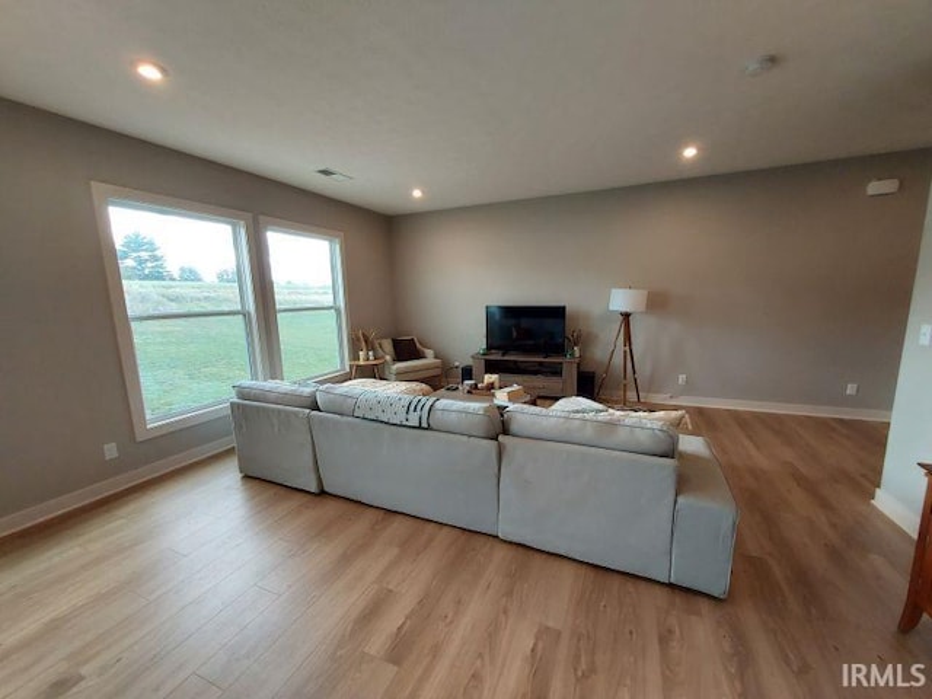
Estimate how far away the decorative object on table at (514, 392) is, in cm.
325.1
